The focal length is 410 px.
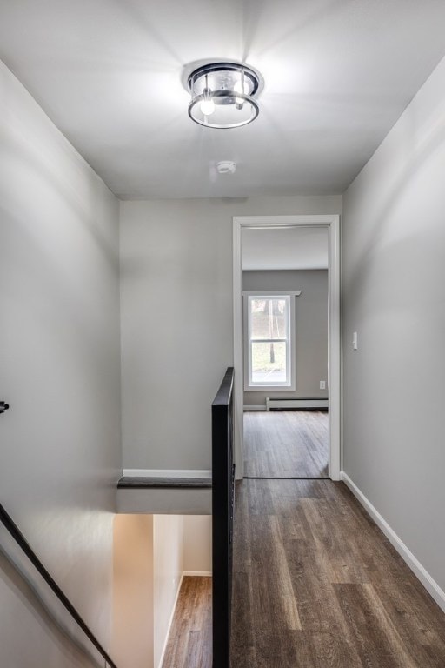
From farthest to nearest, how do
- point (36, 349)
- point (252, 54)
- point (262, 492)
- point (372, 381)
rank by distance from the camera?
point (262, 492)
point (372, 381)
point (36, 349)
point (252, 54)

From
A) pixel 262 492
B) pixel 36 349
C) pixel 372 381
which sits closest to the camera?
pixel 36 349

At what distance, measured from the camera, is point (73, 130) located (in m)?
2.22

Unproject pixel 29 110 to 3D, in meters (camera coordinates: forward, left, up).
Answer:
(1.88, 0.89, 1.03)

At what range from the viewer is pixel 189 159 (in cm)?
259

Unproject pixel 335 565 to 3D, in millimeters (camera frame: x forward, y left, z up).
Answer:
(2088, -576, -1185)

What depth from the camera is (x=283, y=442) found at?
4.70 metres

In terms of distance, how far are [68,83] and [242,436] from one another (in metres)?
2.62

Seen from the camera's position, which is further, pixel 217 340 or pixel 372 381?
pixel 217 340

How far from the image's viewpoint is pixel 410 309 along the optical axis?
2.00 meters

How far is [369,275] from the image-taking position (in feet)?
8.58

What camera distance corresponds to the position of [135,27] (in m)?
1.46

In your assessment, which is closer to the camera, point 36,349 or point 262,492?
point 36,349

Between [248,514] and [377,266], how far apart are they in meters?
1.78

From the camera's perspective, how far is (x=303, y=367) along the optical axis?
23.0 feet

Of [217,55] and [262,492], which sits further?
[262,492]

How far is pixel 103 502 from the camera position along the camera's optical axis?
2920mm

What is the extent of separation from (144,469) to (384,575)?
1994mm

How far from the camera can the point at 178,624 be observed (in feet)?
16.7

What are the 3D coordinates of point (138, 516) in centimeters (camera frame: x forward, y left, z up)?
(376, 77, -168)

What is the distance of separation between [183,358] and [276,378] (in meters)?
3.95

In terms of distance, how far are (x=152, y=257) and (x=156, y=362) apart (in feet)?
2.85

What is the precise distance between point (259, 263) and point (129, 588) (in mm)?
4571
